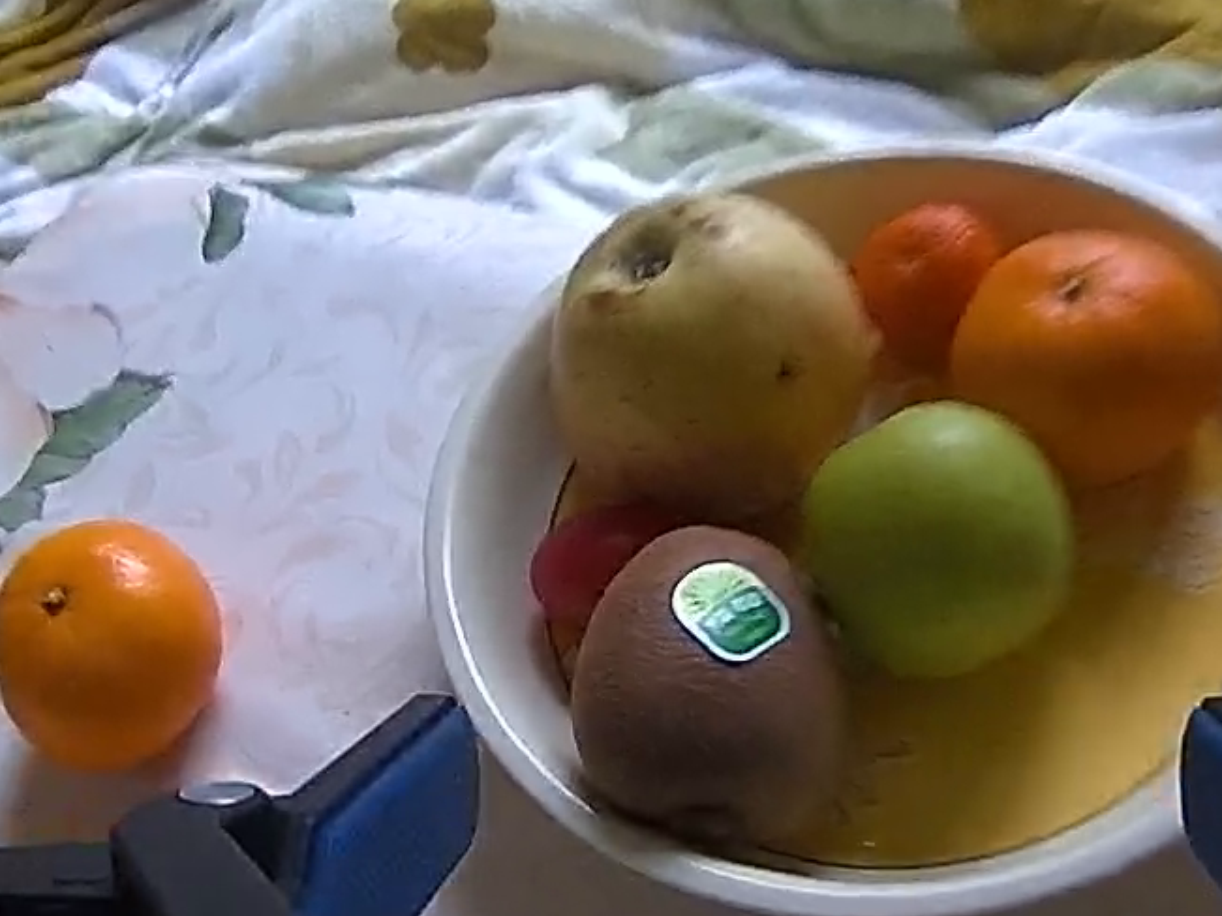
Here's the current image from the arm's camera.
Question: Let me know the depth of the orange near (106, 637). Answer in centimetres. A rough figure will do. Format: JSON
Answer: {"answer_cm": 27}

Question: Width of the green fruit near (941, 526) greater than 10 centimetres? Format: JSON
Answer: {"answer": false}

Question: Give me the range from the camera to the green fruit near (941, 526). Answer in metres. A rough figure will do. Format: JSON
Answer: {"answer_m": 0.25}

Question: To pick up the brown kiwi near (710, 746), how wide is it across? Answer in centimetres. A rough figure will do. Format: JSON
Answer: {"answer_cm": 5}

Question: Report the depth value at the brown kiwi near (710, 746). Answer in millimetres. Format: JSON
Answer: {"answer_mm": 237}

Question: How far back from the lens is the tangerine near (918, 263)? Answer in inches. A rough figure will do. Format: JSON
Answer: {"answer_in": 13}

